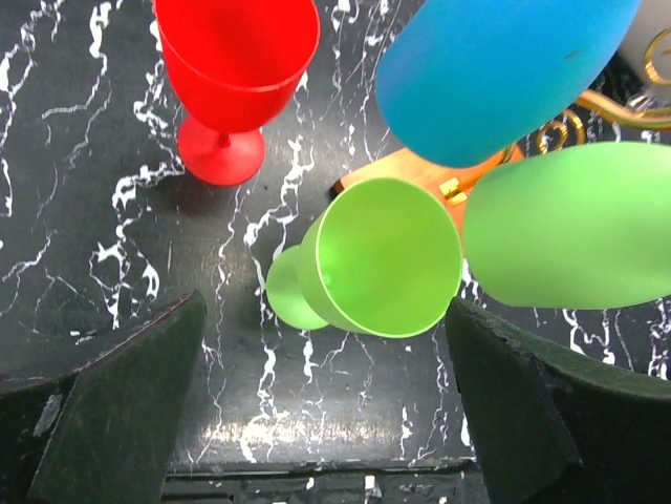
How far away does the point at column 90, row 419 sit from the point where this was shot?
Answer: 3.1 inches.
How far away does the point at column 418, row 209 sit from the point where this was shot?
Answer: 9.2 inches.
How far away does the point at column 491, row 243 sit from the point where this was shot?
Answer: 8.1 inches.
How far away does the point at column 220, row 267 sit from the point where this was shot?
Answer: 13.4 inches.
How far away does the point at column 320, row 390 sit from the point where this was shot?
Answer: 13.8 inches.
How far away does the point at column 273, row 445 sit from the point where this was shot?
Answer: 13.0 inches.
